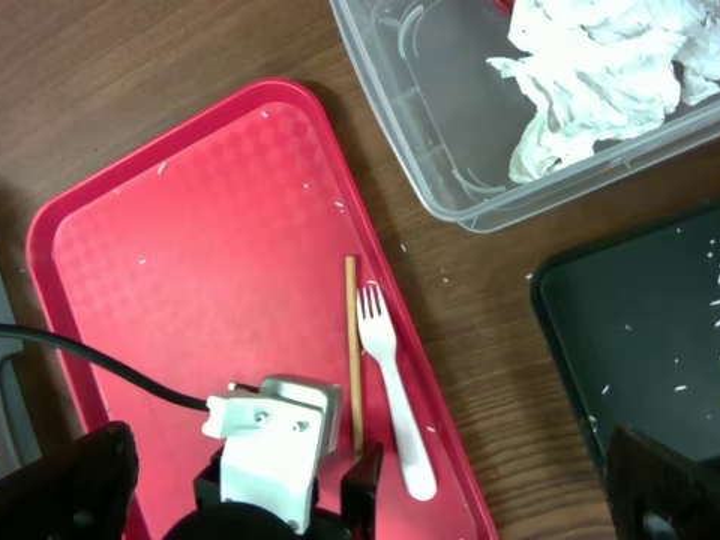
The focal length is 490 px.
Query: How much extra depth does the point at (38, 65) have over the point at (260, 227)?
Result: 6.3 cm.
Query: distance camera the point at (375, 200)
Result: 36.3 cm.
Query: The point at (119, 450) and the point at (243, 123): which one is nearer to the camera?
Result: The point at (119, 450).
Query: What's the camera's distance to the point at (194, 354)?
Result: 40.3 cm.
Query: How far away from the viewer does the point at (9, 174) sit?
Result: 45.9 cm.
